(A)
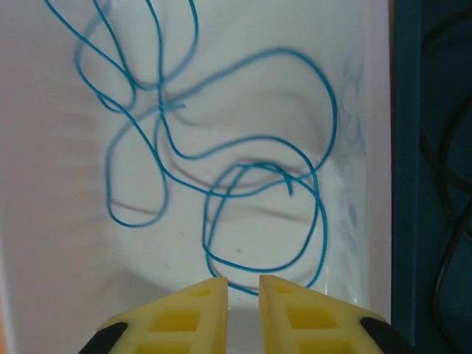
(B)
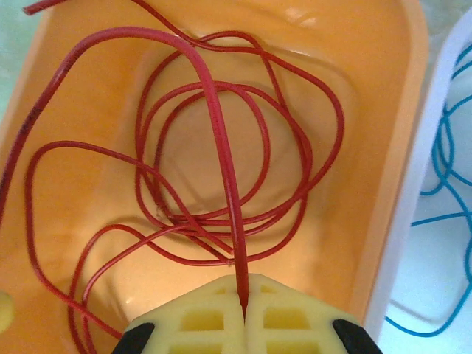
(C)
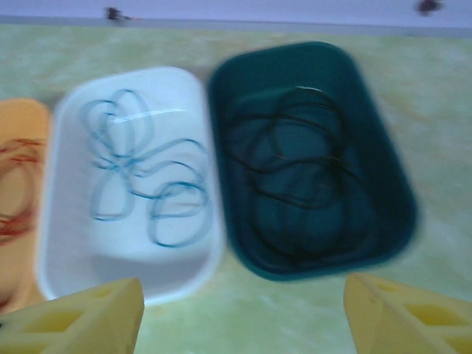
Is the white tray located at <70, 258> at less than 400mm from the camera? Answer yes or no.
yes
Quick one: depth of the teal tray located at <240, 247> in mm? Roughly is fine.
240mm
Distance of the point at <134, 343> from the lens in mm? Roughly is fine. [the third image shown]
89mm
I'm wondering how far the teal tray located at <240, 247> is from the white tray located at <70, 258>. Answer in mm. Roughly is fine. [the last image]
169mm
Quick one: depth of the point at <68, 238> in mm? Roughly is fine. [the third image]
280mm
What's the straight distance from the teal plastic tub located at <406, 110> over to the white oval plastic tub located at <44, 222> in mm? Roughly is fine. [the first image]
166mm
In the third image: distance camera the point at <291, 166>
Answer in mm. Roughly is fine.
328mm
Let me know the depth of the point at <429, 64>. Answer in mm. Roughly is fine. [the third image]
374mm
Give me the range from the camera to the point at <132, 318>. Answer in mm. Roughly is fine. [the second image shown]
169mm
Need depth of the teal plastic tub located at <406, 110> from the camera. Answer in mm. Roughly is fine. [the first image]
73mm
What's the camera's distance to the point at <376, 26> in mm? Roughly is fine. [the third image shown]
424mm
